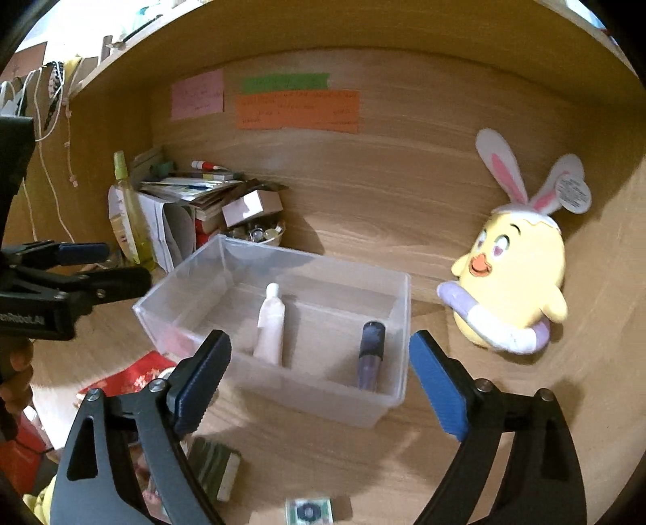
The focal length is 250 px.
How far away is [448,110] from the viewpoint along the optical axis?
25.1cm

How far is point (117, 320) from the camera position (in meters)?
0.277

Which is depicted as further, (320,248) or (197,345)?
(320,248)

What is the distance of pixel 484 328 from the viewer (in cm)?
20.5

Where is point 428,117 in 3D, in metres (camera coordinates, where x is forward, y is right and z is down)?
(0.268, 0.149, -0.203)

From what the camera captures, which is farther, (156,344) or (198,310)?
(198,310)

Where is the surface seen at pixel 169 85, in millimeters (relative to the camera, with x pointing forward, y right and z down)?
(349, -315, -386)

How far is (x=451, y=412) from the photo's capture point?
0.065 m

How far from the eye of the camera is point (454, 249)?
0.351 m

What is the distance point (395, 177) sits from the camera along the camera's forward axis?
331 millimetres

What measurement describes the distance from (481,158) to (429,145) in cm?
7.7

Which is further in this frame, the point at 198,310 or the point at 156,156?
the point at 156,156

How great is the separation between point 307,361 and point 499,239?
0.253 metres

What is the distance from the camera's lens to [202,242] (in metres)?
0.379

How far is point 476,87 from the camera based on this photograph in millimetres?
216

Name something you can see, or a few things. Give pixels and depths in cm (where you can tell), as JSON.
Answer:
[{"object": "yellow bunny-eared plush", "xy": [513, 283], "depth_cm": 19.9}, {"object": "white tube", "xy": [271, 323], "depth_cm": 28.3}, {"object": "dark-capped purple bottle", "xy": [370, 351], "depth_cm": 24.2}, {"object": "small green packet", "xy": [309, 511]}, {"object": "clear plastic bin", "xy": [388, 388]}]

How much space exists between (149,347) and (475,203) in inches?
19.06

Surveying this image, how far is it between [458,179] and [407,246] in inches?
5.28
